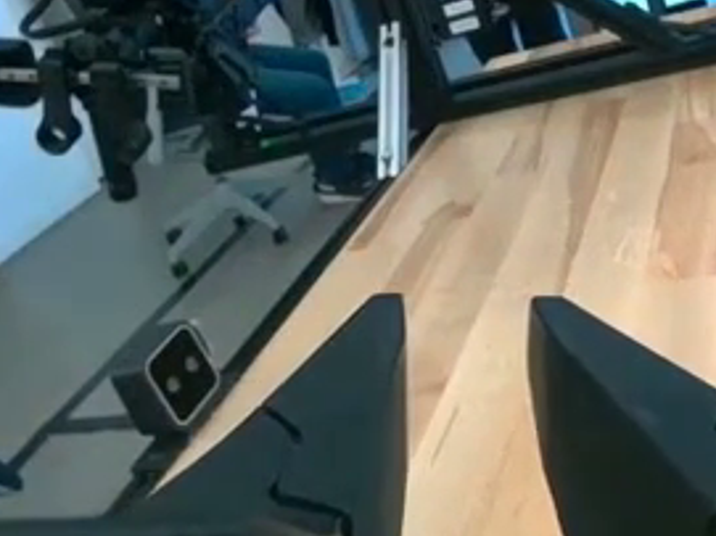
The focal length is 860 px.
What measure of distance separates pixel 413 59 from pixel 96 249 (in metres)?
3.24

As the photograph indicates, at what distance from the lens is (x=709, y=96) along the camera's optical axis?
2.088 feet

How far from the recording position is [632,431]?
7.5 centimetres

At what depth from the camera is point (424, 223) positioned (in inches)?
24.67

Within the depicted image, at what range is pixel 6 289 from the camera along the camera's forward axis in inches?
148.75

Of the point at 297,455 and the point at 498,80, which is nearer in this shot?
the point at 297,455

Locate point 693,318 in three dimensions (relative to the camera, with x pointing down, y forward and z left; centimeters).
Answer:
(2.4, 40.8, -16.0)

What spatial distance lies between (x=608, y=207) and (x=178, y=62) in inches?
19.33

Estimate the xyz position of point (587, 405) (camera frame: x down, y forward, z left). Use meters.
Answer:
(0.014, 0.086, -0.023)

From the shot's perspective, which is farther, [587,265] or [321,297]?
[321,297]

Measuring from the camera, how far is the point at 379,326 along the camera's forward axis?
9.4 centimetres

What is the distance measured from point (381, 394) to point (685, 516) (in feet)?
0.09

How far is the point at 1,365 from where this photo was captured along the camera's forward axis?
3.03 meters

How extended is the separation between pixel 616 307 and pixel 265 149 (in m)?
0.56

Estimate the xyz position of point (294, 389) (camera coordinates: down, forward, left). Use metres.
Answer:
(0.011, 0.079, 0.006)

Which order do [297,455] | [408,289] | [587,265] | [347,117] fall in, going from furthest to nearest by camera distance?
[347,117] > [408,289] > [587,265] > [297,455]

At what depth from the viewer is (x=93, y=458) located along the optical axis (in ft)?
7.36

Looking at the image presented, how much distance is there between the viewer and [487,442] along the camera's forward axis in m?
0.39

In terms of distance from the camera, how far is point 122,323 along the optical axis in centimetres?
297.0

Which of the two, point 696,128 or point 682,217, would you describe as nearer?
point 682,217

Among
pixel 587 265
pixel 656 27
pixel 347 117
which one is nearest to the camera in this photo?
pixel 587 265

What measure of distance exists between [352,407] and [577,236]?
1.528 feet

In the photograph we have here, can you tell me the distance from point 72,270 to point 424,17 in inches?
124.22
